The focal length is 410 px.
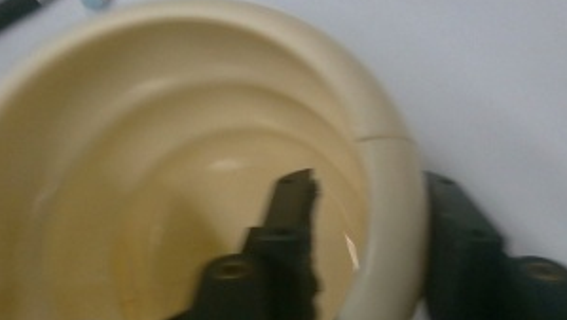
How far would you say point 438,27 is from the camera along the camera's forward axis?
0.666 feet

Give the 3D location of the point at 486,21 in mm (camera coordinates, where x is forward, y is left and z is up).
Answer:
(201, -102, 69)

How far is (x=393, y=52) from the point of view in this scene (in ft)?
0.66

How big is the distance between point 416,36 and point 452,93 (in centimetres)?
3.6

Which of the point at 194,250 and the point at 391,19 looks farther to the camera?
the point at 391,19

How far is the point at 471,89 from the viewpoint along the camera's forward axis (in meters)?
0.19

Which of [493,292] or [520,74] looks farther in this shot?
[520,74]

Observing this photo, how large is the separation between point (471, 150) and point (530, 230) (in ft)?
0.14

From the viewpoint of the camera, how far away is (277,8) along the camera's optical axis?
22.0 cm

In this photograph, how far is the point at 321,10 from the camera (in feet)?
0.71

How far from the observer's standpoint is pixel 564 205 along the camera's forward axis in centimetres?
16.1

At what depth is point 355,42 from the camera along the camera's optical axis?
0.20 m

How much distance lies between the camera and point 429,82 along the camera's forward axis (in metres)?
0.19

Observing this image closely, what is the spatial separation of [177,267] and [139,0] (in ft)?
0.49

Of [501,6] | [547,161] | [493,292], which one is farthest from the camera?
[501,6]

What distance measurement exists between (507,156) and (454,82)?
0.04 meters

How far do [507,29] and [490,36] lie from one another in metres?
0.01

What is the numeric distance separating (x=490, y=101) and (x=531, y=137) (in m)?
0.03

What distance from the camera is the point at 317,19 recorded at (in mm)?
214

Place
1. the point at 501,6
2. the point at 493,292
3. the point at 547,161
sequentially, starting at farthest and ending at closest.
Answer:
the point at 501,6
the point at 547,161
the point at 493,292

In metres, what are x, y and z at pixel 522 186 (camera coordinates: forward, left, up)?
(0.166, -0.102, -0.011)

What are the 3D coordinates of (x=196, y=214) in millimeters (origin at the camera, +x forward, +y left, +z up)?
(174, 36, -23)
